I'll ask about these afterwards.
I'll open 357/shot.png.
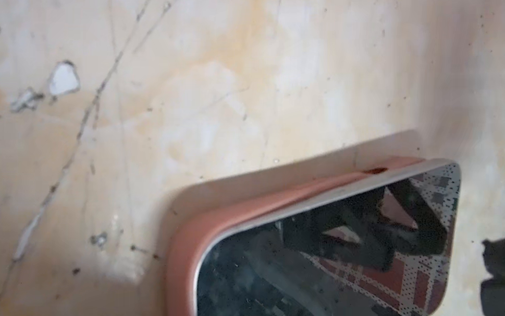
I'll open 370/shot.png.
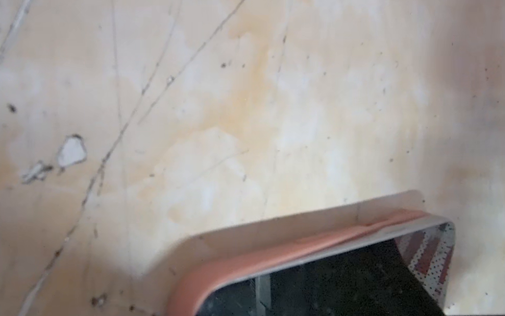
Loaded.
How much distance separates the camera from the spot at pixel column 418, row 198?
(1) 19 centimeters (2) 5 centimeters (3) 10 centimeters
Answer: (1) 19 centimeters
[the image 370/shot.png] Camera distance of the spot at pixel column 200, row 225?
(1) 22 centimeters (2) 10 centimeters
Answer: (2) 10 centimeters
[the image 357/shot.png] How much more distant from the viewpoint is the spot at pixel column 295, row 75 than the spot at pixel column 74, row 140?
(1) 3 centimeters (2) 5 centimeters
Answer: (2) 5 centimeters
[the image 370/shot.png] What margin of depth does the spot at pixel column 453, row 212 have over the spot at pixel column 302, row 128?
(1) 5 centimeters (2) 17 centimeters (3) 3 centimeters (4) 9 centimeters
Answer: (4) 9 centimeters
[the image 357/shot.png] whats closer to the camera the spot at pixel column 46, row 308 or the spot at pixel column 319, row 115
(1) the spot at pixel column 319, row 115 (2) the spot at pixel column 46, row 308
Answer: (2) the spot at pixel column 46, row 308
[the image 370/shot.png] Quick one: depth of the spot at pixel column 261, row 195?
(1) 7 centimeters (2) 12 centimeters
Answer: (2) 12 centimeters
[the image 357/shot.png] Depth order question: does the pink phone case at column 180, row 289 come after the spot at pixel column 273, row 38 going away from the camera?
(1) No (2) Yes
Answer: (1) No
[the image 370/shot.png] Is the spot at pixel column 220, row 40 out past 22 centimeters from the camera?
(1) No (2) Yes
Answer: (1) No
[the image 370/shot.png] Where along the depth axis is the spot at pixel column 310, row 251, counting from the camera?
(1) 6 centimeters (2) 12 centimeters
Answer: (2) 12 centimeters
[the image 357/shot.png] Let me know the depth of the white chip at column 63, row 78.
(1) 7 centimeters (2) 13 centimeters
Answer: (1) 7 centimeters
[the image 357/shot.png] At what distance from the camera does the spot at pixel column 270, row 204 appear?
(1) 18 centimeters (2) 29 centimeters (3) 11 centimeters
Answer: (3) 11 centimeters
